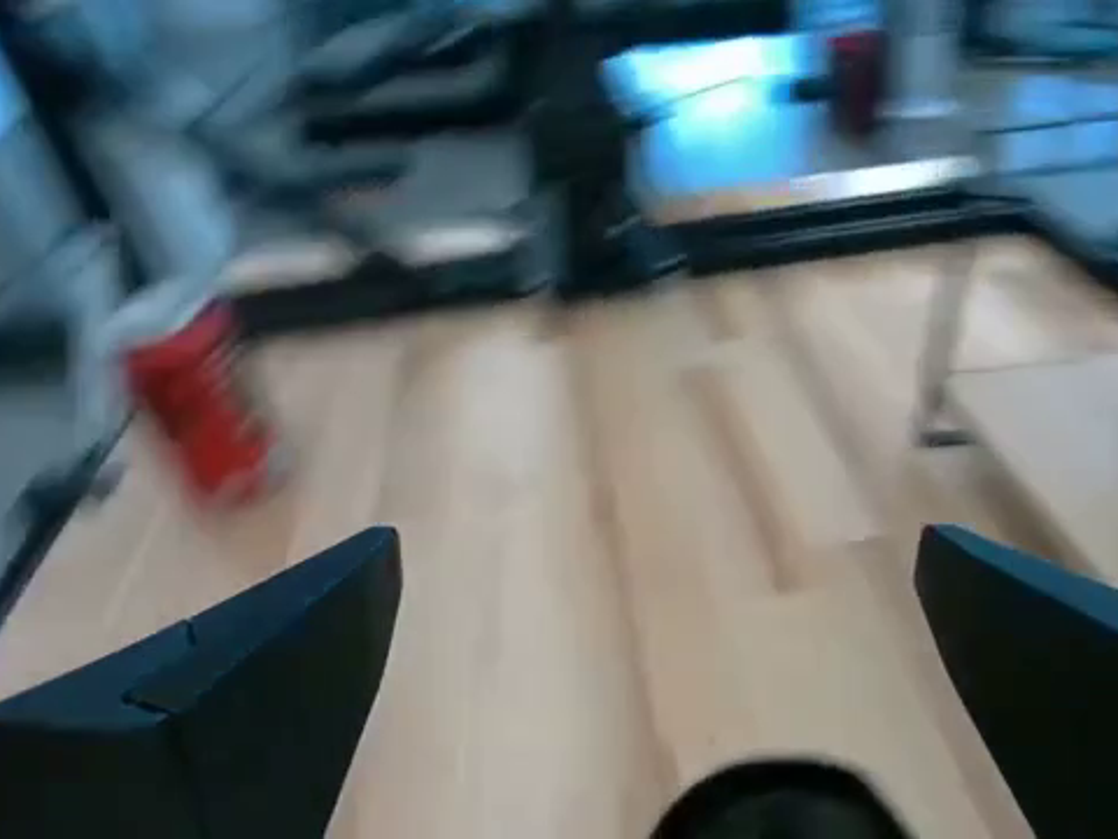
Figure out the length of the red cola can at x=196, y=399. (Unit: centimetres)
12.8 cm
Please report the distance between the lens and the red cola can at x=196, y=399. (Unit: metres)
0.404 m
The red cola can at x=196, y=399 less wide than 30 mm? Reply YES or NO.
NO
